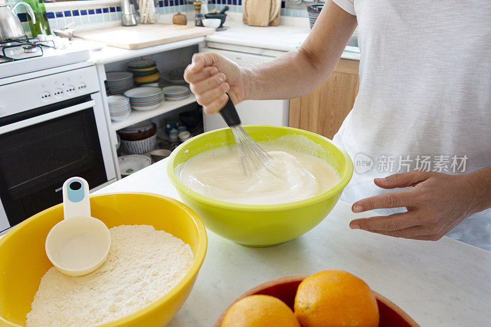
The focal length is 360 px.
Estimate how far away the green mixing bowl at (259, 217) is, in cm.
53.4
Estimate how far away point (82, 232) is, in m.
0.545
